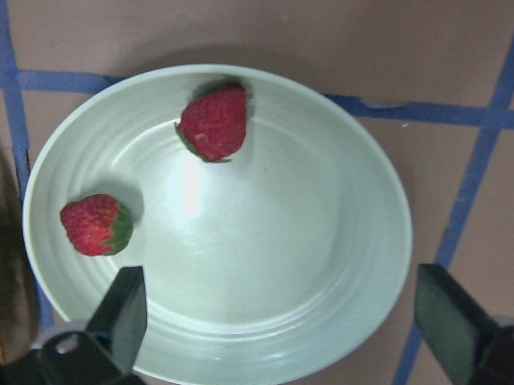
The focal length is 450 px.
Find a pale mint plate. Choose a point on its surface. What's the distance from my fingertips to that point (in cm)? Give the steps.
Where the fingertips would meet: at (279, 274), depth ≈ 15.9 cm
Pale mint plate: at (297, 281), depth ≈ 25.8 cm
Ahead = object depth − fingertip depth = 25.8 − 15.9 = 9.9 cm
Right of the fingertips ≈ 1.8 cm
Down from the fingertips ≈ 2.8 cm
Distance = √(ahead² + right² + down²) = √(9.9² + 1.8² + 2.8²) = 10.4 cm
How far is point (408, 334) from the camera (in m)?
0.28
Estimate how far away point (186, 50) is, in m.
0.21
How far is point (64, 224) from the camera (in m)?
0.23
